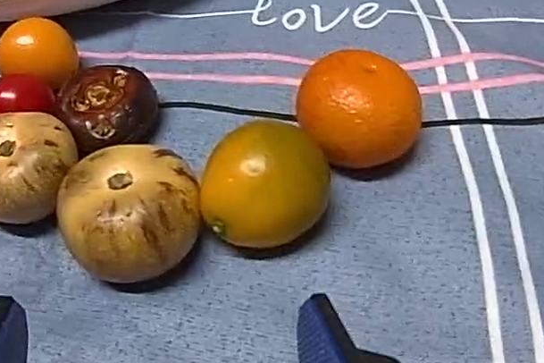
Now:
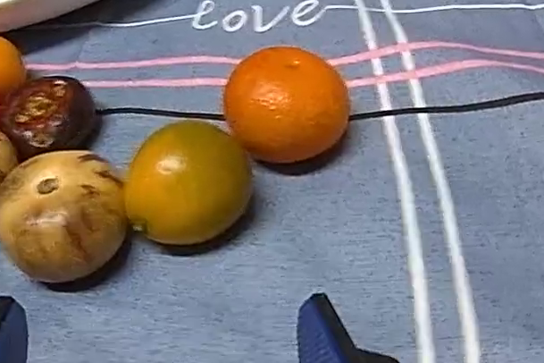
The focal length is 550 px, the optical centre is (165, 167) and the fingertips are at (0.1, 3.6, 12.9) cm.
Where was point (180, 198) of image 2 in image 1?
[263, 199]
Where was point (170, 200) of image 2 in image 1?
[252, 202]
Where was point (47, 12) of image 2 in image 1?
out of view
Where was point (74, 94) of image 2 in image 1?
[137, 85]
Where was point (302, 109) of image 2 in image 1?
[382, 115]
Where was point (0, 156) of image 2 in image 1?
[62, 146]
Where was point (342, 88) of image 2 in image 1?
[417, 95]
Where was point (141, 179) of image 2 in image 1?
[222, 179]
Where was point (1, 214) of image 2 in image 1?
[67, 208]
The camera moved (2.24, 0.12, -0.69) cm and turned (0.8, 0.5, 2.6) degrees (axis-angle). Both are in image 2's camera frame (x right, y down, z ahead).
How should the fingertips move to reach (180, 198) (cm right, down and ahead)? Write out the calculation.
Match in image 1: (263, 199)
Lens distortion: small
Without the rotation = (263, 199) rotated by (-0.8, -0.5, -2.6) degrees = (260, 202)
Parallax in x = 260 - 180 = 80 px
Pixels from centre = 260 - 165 = 95 px
Depth = (focal length * move right - pixels from centre * move ahead) / parallax = (550 * 2.24 - 95 * (-0.69)) / 80 = (1232 - (-65.55)) / 80 = 1297.55 / 80 = 16.2 cm
Right of the camera = (x - centre x) * depth / focal length = (180 - 165) * 16.2 / 550 = 0.4 cm
Down from the camera = (y - centre y) * depth / focal length = (198 - 167) * 16.2 / 550 = 0.9 cm
Offset = (right, down, depth) - fingertips = (0.4, 0.9, 16.2) - (0.1, 3.6, 12.9) = (0.3, -2.7, 3.3) cm
Between the fingers? no
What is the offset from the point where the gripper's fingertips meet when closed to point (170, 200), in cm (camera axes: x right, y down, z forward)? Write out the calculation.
Match in image 1: (252, 202)
Lens distortion: small
Without the rotation = (252, 202) rotated by (-0.8, -0.5, -2.6) degrees = (249, 206)
Parallax in x = 249 - 170 = 79 px
Pixels from centre = 249 - 165 = 84 px
Depth = (focal length * move right - pixels from centre * move ahead) / parallax = (550 * 2.24 - 84 * (-0.69)) / 79 = (1232 - (-57.96)) / 79 = 1289.96 / 79 = 16.3 cm
Right of the camera = (x - centre x) * depth / focal length = (170 - 165) * 16.3 / 550 = 0.1 cm
Down from the camera = (y - centre y) * depth / focal length = (200 - 167) * 16.3 / 550 = 1.0 cm
Offset = (right, down, depth) - fingertips = (0.1, 1.0, 16.3) - (0.1, 3.6, 12.9) = (0.0, -2.6, 3.4) cm
Between the fingers? no
